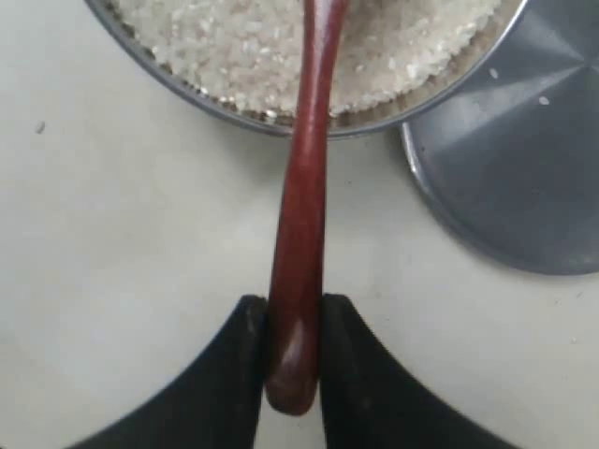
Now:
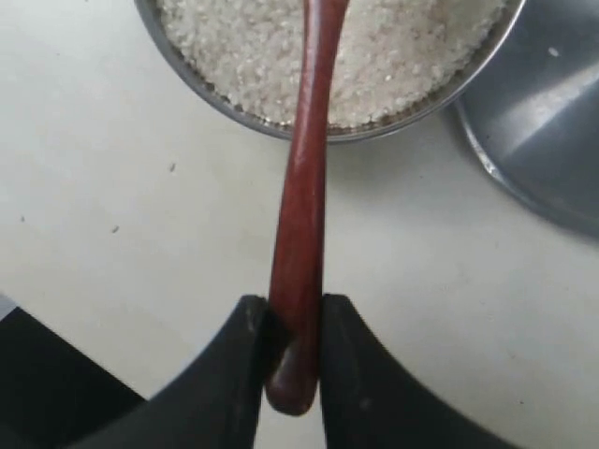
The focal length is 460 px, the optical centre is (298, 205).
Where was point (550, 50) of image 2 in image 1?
[491, 71]
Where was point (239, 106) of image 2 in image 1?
[167, 65]
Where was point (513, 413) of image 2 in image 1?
hidden
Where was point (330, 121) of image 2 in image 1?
[283, 107]
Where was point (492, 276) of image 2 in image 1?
[400, 291]
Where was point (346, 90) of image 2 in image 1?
hidden
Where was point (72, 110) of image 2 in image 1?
out of view
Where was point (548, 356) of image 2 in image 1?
[437, 372]
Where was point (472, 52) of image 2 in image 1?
[449, 58]
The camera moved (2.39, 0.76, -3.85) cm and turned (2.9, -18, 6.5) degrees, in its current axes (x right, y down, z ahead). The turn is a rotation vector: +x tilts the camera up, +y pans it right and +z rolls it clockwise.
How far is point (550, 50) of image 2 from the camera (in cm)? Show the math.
Same point in image 1: (491, 71)
Lens distortion: small
Corrected for the turn = (491, 71) rotated by (-2.9, 18, -6.5) degrees = (668, 37)
Disparity in x = 668 - 550 = 118 px
Pixels from centre = 668 - 298 = 370 px
Depth = (focal length * move right - pixels from centre * move ahead) / disparity = (460 * 2.39 - 370 * (-3.85)) / 118 = (1099.4 - (-1424.5)) / 118 = 2523.9 / 118 = 21.4 cm
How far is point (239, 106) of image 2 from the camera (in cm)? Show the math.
Same point in image 1: (167, 65)
Lens distortion: small
Corrected for the turn = (167, 65) rotated by (-2.9, 18, -6.5) degrees = (303, 102)
Disparity in x = 303 - 239 = 64 px
Pixels from centre = 303 - 298 = 5 px
Depth = (focal length * move right - pixels from centre * move ahead) / disparity = (460 * 2.39 - 5 * (-3.85)) / 64 = (1099.4 - (-19.25)) / 64 = 1118.65 / 64 = 17.5 cm
